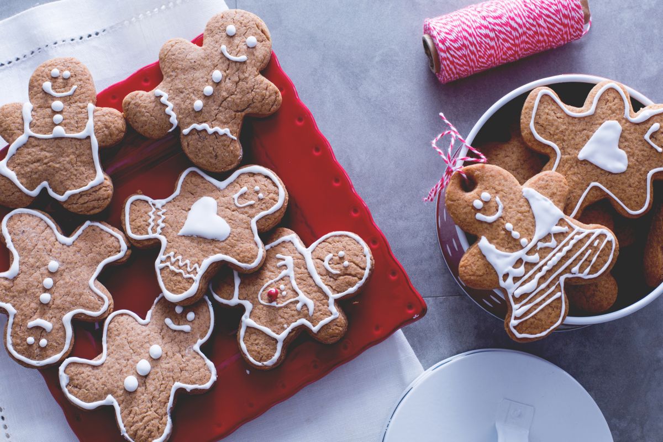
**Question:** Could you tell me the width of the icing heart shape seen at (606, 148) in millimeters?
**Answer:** approx. 26 millimetres

